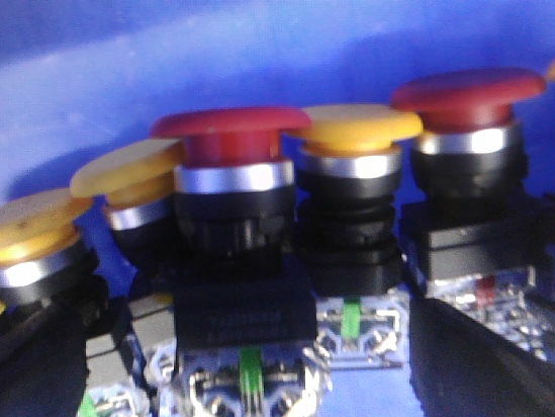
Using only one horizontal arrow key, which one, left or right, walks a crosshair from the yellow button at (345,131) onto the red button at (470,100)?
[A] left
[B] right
[B]
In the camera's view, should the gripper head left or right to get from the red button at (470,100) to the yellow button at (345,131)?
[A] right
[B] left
[B]
